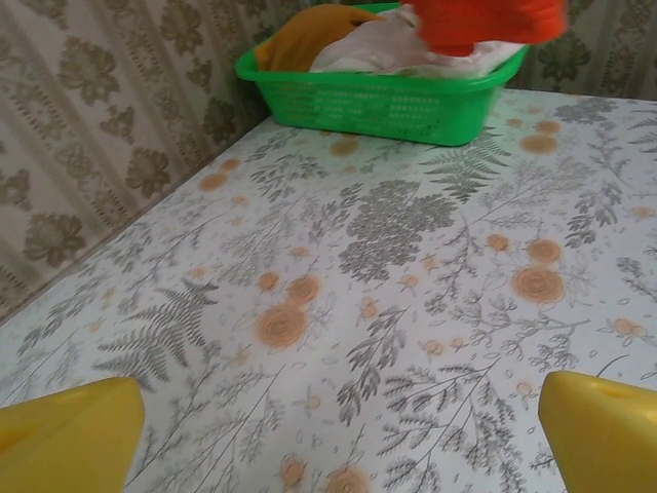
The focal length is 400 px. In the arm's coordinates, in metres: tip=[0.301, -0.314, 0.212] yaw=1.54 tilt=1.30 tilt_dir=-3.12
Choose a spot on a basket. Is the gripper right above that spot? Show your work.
Basket: at (380, 103)
Where the gripper would land: below the image
Offset right in the image: about 0.036 m
Offset up in the image: about 0.419 m
Image right, in the arm's axes = (cos(yaw), sin(yaw)) = (cos(1.54), sin(1.54)) = (0.031, 1.000)
Image up, in the arm's axes = (-sin(yaw), cos(yaw)) = (-1.000, 0.031)
Move = offset right * image right + offset up * image up = 0.036 * (0.031, 1.000) + 0.419 * (-1.000, 0.031) = (-0.418, 0.049) m
New position = tip + move = (0.301, -0.314) + (-0.418, 0.049) = (-0.117, -0.265) m
Distance to move = sqrt((-0.418)^2 + 0.049^2) = 0.421 m
Lined up (within 0.02 m)? 0.421 >= 0.02, so no
